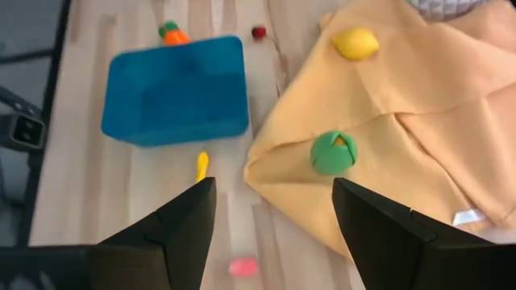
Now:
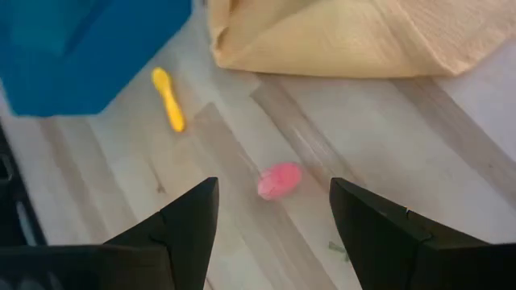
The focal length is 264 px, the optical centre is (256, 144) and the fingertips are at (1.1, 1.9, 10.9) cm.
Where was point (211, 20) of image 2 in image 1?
[253, 150]
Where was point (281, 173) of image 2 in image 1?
[246, 264]
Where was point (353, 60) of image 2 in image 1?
[314, 228]
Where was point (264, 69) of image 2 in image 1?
[267, 198]
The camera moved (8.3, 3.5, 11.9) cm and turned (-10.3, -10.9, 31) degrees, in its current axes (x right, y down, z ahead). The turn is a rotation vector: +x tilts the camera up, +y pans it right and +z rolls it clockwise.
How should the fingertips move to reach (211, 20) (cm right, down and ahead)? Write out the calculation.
Same point in image 1: (253, 150)
Lens distortion: small
Corrected for the turn = (253, 150) rotated by (10.3, 10.9, -31) degrees = (292, 91)
Disparity in x = 292 − 211 = 81 px
Pixels from centre = 292 − 256 = 36 px
Depth = (focal length × move right − pixels from centre × move ahead) / disparity = (264 × 8.3 − 36 × 11.9) / 81 = (2191.2 − 428.4) / 81 = 1762.8 / 81 = 21.8 cm
Right of the camera = (x − centre x) × depth / focal length = (211 − 256) × 21.8 / 264 = -3.7 cm
Down from the camera = (y − centre y) × depth / focal length = (20 − 144) × 21.8 / 264 = -10.2 cm
From the fingertips = (right, down, depth) − fingertips = (-3.7, -10.2, 21.8) − (1.1, 1.9, 10.9) = (-4.8, -12.1, 10.9) cm
Would the fingertips close on that exact spot? no
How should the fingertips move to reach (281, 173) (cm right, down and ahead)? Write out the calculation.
Same point in image 1: (246, 264)
Lens distortion: small
Corrected for the turn = (246, 264) rotated by (10.3, 10.9, -31) degrees = (343, 191)
Disparity in x = 343 − 281 = 62 px
Pixels from centre = 343 − 256 = 87 px
Depth = (focal length × move right − pixels from centre × move ahead) / disparity = (264 × 8.3 − 87 × 11.9) / 62 = (2191.2 − 1035.3) / 62 = 1155.9 / 62 = 18.6 cm
Right of the camera = (x − centre x) × depth / focal length = (281 − 256) × 18.6 / 264 = 1.8 cm
Down from the camera = (y − centre y) × depth / focal length = (173 − 144) × 18.6 / 264 = 2.0 cm
From the fingertips = (right, down, depth) − fingertips = (1.8, 2.0, 18.6) − (1.1, 1.9, 10.9) = (0.7, 0.1, 7.7) cm
Would the fingertips close on that exact spot? no
